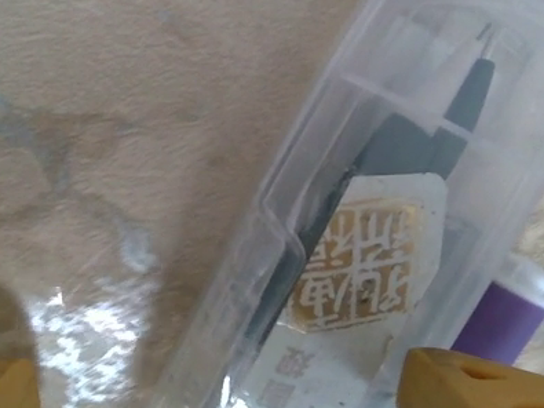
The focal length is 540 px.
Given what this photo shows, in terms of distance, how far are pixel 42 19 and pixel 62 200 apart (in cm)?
2.8

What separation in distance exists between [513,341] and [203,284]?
6.1 cm

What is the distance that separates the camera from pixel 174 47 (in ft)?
0.270

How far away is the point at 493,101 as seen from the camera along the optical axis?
0.340ft

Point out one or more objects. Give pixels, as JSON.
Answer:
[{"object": "clear plastic box", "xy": [354, 265]}]

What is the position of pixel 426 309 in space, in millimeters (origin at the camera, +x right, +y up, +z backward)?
(28, -19, -104)

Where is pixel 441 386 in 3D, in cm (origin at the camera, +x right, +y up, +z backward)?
(2.5, -2.7, -8.3)

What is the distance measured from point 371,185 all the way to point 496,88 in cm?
3.2

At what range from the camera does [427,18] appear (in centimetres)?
9.4

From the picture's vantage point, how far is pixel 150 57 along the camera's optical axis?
82mm

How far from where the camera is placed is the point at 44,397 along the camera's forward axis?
0.320 feet

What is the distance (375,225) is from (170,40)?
0.045 meters

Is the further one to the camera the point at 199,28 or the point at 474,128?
the point at 474,128

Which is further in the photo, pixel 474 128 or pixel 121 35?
pixel 474 128

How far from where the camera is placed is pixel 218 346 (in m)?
0.099

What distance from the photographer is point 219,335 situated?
99mm

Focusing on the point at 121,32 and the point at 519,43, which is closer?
the point at 121,32

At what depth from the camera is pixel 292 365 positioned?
98mm
